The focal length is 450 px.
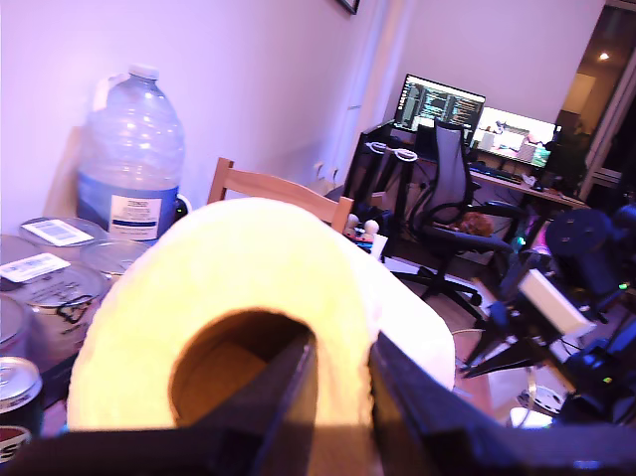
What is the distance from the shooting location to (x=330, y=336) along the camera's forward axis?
0.12 metres

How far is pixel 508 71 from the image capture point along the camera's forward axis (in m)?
3.16

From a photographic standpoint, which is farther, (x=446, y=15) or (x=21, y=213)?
(x=446, y=15)

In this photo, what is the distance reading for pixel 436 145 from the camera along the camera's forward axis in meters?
2.36

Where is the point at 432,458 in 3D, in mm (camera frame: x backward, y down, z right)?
(-69, 34, 18)

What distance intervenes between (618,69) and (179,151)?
346.0 cm

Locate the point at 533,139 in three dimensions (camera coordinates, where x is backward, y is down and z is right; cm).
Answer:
(-326.4, -71.4, 156.6)

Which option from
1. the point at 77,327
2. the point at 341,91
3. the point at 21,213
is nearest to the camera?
the point at 77,327

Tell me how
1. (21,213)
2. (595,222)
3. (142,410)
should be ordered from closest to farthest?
(142,410), (595,222), (21,213)

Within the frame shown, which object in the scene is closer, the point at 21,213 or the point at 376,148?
the point at 21,213

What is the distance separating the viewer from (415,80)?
3257mm

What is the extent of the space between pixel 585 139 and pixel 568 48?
25.40 inches

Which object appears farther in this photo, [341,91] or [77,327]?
[341,91]

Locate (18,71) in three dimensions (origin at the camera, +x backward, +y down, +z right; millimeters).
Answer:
(-572, -209, -375)

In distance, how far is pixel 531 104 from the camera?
3.21 m

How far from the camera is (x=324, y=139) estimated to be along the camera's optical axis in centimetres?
198.9

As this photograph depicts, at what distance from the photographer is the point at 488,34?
311.0 centimetres

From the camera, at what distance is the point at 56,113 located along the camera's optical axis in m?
0.65

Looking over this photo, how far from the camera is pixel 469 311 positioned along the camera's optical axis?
2.56 metres

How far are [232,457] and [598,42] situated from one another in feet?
12.68

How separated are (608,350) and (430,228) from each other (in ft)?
6.10

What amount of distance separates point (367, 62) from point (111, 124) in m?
1.88

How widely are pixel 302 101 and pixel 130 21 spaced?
2.946 feet
